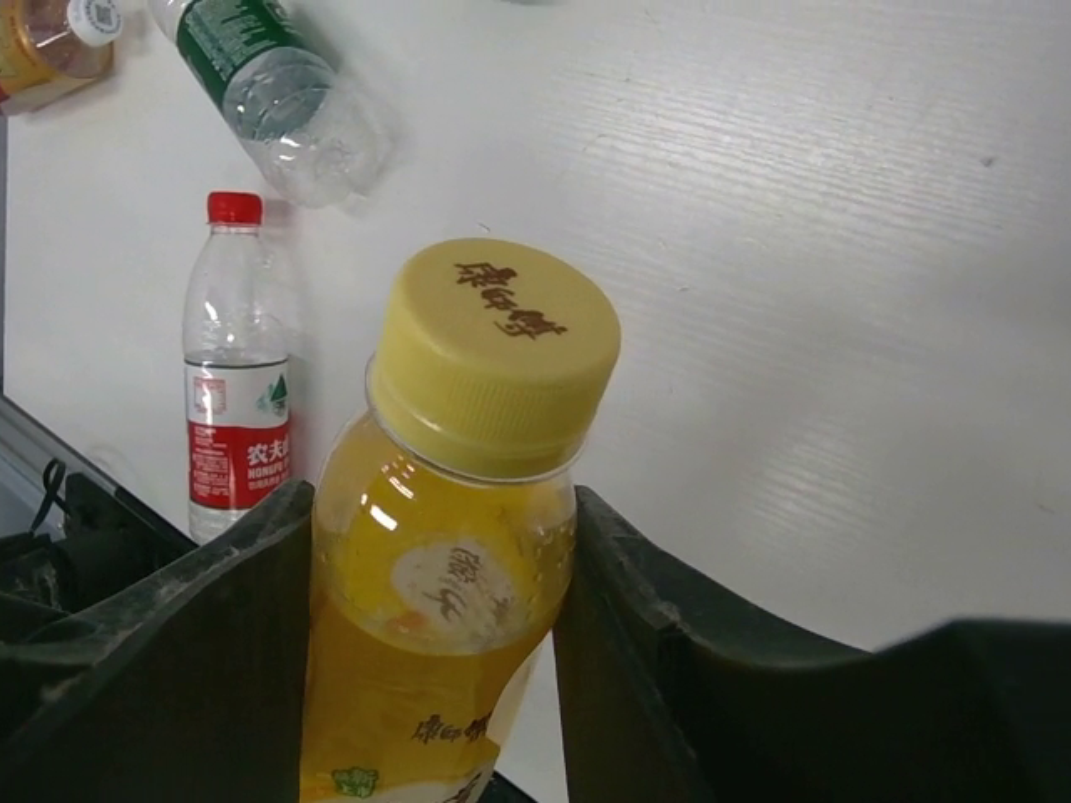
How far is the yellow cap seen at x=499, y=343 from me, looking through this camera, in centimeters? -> 9.2 centimeters
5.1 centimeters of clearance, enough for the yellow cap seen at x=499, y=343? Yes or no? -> yes
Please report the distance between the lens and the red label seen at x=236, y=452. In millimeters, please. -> 438 millimeters
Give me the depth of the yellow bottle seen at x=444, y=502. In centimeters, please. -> 10.1 centimeters
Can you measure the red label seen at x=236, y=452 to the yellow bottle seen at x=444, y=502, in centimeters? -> 36.1 centimeters
